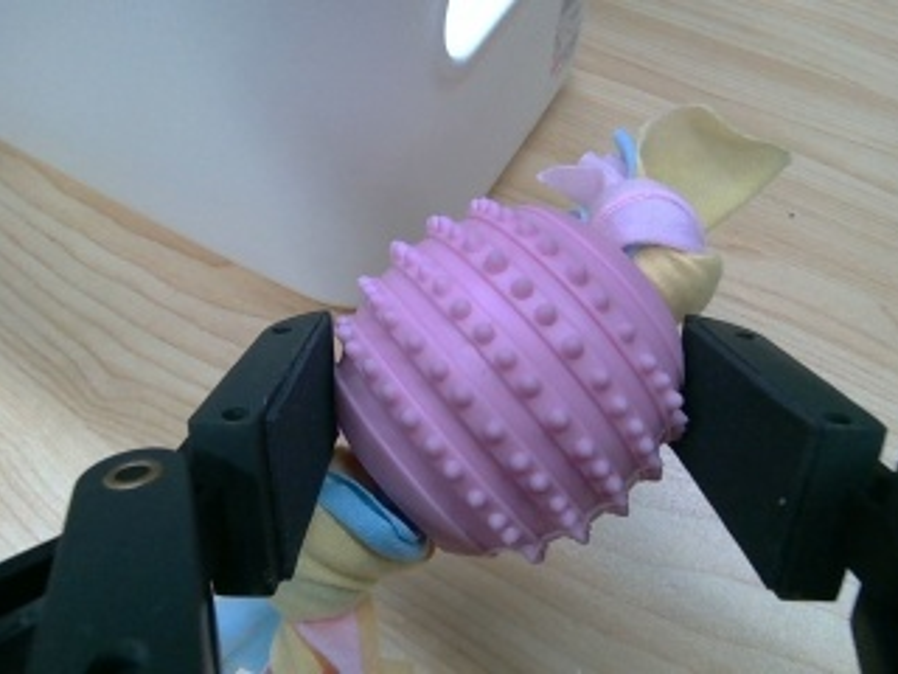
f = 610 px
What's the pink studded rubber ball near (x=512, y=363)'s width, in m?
0.049 metres
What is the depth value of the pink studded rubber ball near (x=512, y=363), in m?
0.081 metres
